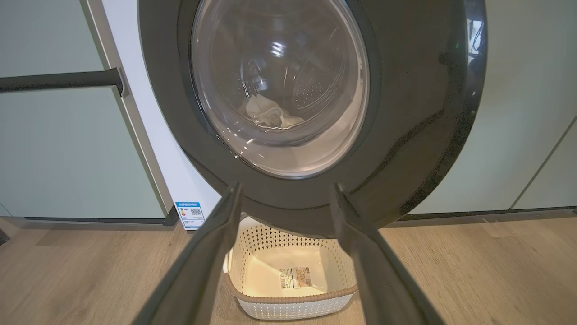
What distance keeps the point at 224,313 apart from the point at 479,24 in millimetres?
650

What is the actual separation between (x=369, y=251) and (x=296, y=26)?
0.417 m

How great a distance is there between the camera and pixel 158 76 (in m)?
0.388

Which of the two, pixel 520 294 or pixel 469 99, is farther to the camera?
pixel 520 294

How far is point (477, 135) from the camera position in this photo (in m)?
0.502

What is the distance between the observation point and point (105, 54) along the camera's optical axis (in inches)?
15.24

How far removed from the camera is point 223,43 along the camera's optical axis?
0.400m

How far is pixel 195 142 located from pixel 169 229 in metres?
0.430

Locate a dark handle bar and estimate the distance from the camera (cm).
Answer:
(58, 80), 41.4 cm

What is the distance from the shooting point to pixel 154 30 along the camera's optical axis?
0.350 metres

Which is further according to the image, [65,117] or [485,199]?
[485,199]

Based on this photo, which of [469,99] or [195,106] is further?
[195,106]

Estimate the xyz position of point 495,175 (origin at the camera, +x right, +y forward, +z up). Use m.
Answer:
(0.565, 0.578, -0.048)

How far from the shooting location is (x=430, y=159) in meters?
0.212

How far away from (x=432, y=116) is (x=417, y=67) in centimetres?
4.7

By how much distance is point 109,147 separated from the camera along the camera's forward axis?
0.502 meters

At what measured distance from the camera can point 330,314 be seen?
0.501 meters

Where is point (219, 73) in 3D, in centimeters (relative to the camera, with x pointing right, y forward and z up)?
(-13.6, 43.2, 16.6)
